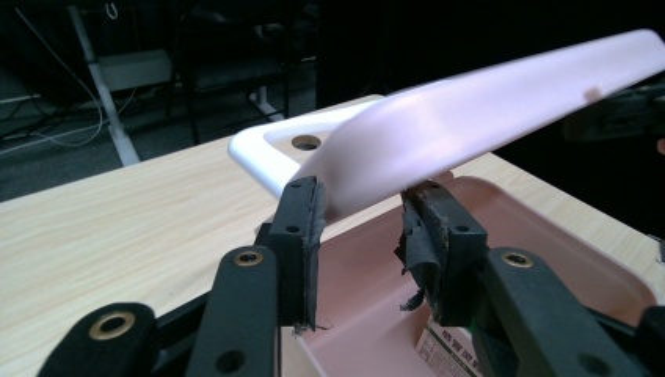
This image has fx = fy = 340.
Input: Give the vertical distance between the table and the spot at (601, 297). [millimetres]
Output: 94 millimeters
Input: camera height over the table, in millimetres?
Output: 301 millimeters
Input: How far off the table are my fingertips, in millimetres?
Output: 225 millimeters
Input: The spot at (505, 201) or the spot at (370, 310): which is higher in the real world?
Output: the spot at (505, 201)
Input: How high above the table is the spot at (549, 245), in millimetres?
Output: 106 millimeters
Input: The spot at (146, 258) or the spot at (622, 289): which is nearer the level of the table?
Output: the spot at (146, 258)
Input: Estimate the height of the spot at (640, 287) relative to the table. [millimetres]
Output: 120 millimeters
